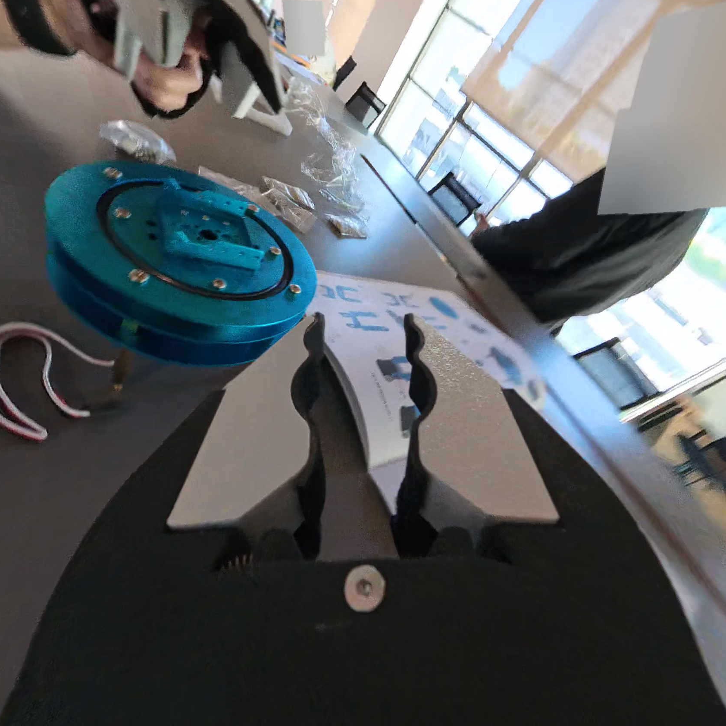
Going straight from the assembly at [172, 264] to the dark sleeve at [584, 255] covers 1.0 m.
Looking through the camera, the dark sleeve at [584, 255] is about 0.8 m away.
Measured from the camera, the point at [369, 77] is 4.6 m away.
In the comparison between the point at [639, 422] and the assembly at [172, 264], the closer to the camera is the assembly at [172, 264].
Seen from the camera, the point at [403, 92] lies further off than the point at [675, 624] by about 4.5 m.
The point at [567, 100] sits deeper in the scene than the point at [122, 525], by 3.0 m.
The picture puts the point at [422, 42] at a depth of 4.2 m.
The Euclidean distance from the point at [403, 92] to the point at [422, 42] measures 0.6 m.
